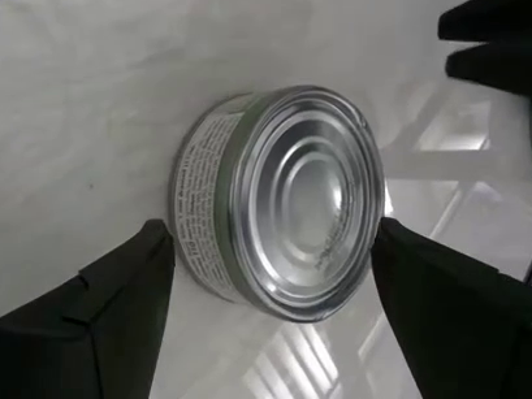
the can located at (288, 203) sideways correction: right by 0.7 centimetres
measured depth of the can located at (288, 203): 13.5 centimetres
